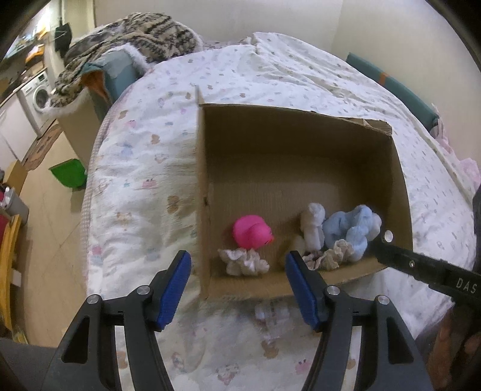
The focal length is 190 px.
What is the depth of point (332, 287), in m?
0.07
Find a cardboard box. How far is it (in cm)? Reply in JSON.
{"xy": [266, 162], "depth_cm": 26.9}
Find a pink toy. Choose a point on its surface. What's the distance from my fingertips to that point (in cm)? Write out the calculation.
Where the fingertips would meet: pixel (237, 252), depth ≈ 13.1 cm
Pink toy: pixel (251, 232), depth ≈ 21.3 cm
Forward = object depth − fingertip depth = 21.3 − 13.1 = 8.2 cm
Right of the fingertips ≈ 1.6 cm
Down from the fingertips ≈ -0.2 cm
Total distance = √(forward² + right² + down²) = √(8.2² + 1.6² + (-0.2)²) = 8.4 cm
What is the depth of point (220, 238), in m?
0.24
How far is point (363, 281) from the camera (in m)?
0.22
